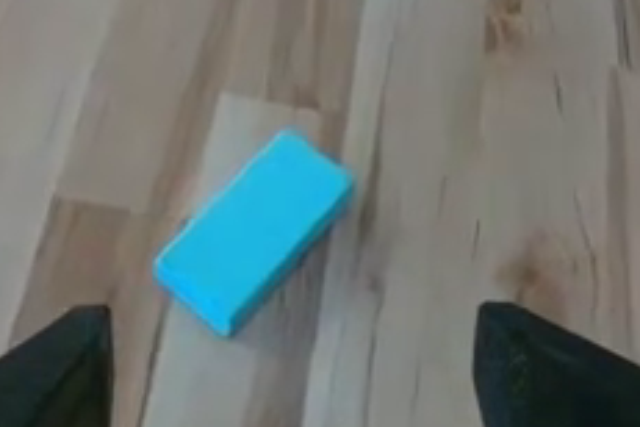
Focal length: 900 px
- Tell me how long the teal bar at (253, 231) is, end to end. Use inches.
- 2.5 in
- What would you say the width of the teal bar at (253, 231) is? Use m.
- 0.032 m
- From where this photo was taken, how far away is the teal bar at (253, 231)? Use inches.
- 10.4 in
